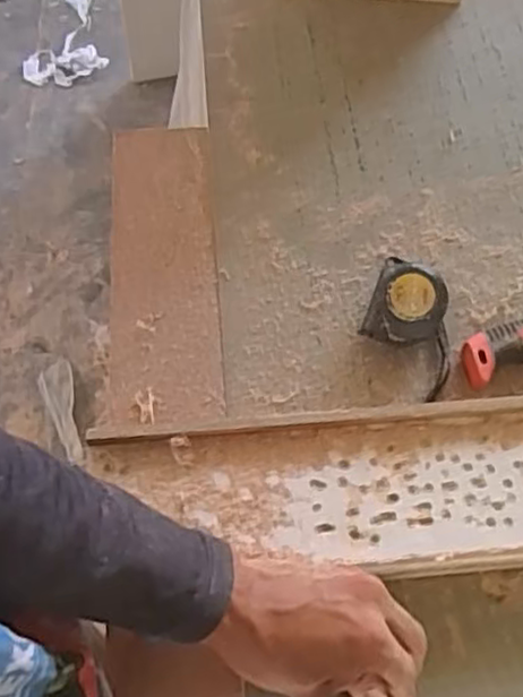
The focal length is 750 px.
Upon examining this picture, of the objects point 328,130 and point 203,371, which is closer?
point 203,371

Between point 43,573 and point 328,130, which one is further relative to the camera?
point 328,130

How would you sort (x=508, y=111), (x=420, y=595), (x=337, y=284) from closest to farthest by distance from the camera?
(x=420, y=595) < (x=337, y=284) < (x=508, y=111)

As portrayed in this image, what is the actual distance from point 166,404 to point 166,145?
237mm

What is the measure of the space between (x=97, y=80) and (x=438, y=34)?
3.664 feet

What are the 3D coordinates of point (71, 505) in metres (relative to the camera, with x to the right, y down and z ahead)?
(-0.098, 0.078, 0.402)

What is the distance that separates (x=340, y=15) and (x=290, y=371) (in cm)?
39.1

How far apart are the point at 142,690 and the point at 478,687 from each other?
217mm

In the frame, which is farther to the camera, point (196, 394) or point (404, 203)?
point (404, 203)

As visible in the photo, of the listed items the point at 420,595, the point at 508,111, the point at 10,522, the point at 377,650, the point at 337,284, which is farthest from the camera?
the point at 508,111

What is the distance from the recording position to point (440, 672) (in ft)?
1.745

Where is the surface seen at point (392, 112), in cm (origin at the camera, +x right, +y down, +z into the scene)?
(12.5, -22.5, 68.7)

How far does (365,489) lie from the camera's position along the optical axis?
55.2cm

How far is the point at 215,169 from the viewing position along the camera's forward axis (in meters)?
0.666

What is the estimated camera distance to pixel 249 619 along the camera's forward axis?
44.3 centimetres

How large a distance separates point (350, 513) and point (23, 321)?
1.053 m

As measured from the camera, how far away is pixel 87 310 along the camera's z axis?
1.470m

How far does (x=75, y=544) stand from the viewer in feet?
1.291

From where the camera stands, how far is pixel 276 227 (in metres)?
0.646

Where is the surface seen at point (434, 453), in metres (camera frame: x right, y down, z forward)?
(0.125, 0.073, 0.561)

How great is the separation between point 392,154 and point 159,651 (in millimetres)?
445

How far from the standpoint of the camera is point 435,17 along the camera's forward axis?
2.421 ft

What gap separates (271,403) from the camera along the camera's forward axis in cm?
59.0
